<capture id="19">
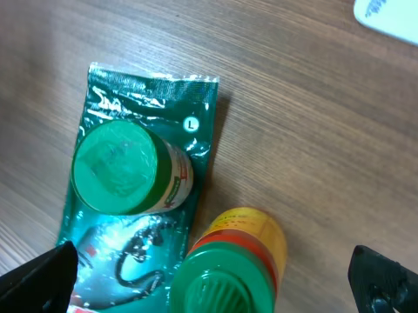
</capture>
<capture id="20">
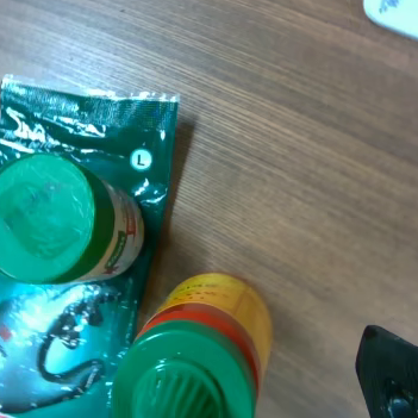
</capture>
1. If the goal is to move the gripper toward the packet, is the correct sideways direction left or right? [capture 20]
left
